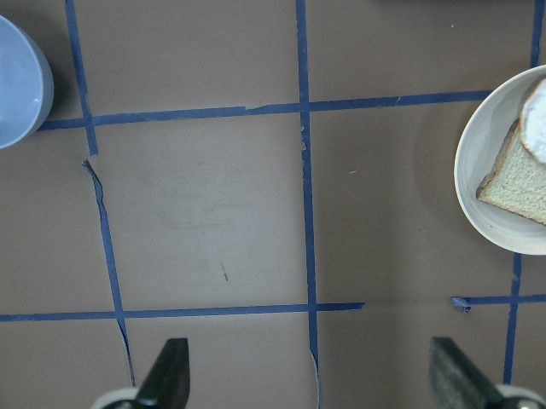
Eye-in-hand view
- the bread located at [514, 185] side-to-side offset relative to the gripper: right: 24.0 centimeters
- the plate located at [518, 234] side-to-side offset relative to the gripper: right: 25.7 centimeters
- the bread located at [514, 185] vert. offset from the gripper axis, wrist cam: up: 5.0 centimeters
